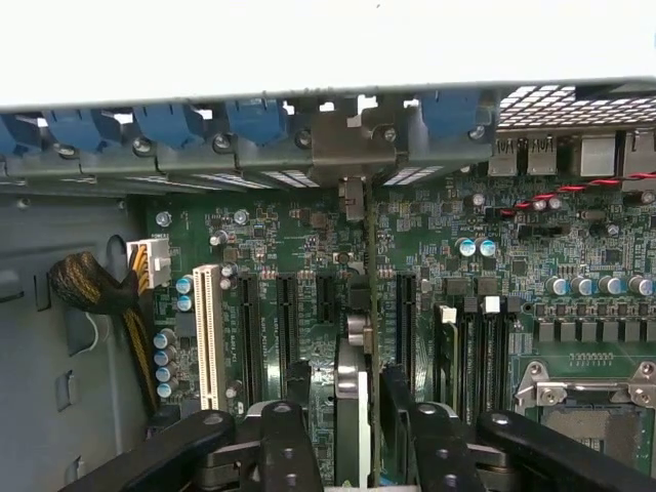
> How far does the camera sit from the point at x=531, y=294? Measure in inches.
About 8.0 inches from the camera.
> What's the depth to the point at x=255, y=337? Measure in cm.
It's 21.2 centimeters away.
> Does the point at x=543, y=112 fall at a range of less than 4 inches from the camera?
No
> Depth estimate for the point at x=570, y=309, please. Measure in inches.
Estimated at 8.0 inches.
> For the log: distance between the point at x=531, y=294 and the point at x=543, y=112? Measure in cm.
10.0 centimeters or so.
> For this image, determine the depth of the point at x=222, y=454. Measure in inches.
The camera is 3.5 inches from the point at x=222, y=454.
